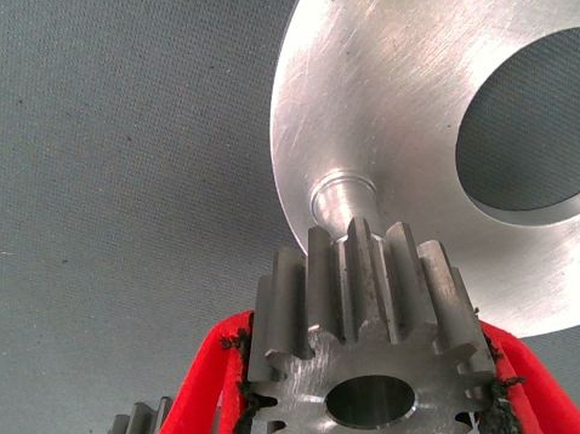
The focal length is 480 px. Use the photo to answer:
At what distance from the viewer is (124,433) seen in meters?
0.173

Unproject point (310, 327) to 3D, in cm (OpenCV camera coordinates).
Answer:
(0.3, 1.6, 7.0)

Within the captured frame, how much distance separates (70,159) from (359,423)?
0.295ft

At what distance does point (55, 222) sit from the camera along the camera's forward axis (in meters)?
0.127

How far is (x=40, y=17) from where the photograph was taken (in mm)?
100

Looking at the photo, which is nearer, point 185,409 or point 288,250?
point 185,409

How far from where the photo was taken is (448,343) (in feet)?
0.234

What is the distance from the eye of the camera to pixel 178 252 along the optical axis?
5.32 inches

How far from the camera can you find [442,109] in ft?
0.353

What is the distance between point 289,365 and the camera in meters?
0.073

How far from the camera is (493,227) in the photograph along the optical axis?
0.127 meters

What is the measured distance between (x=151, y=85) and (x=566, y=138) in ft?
0.343

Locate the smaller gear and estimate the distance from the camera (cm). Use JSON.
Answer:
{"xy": [367, 358], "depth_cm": 7.2}

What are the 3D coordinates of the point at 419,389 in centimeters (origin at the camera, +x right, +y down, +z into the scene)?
(2.1, 2.8, 7.6)

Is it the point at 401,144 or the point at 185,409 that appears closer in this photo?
the point at 185,409

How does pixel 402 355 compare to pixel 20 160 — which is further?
pixel 20 160

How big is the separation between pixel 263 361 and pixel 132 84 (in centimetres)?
7.0

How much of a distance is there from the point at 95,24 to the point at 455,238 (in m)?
0.101
